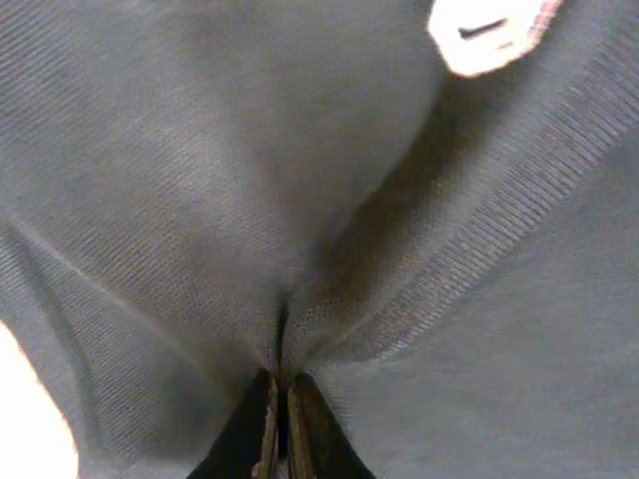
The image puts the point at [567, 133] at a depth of 89 millimetres.
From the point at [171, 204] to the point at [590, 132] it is 86 millimetres.
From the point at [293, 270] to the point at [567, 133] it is 63 millimetres.
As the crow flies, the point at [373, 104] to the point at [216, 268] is 49 millimetres.
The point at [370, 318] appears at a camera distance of 103 millimetres.
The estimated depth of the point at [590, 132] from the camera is 89 millimetres.
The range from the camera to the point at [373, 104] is 89 millimetres.
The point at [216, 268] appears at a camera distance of 98 millimetres.
